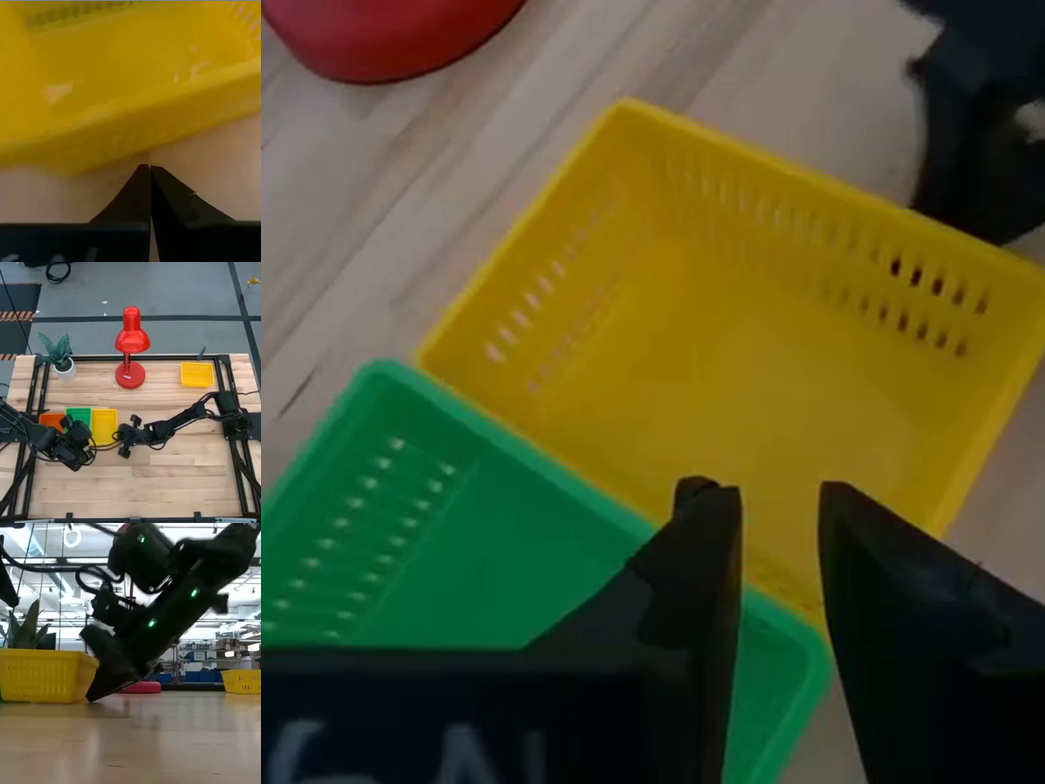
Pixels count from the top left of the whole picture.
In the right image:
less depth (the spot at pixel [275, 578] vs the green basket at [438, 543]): spot at pixel [275, 578]
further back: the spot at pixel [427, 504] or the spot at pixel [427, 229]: spot at pixel [427, 229]
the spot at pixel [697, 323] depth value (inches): 10.8
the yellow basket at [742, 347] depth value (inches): 10.5
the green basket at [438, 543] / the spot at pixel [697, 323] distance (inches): 4.9
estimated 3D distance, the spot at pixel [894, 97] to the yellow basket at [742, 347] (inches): 5.2
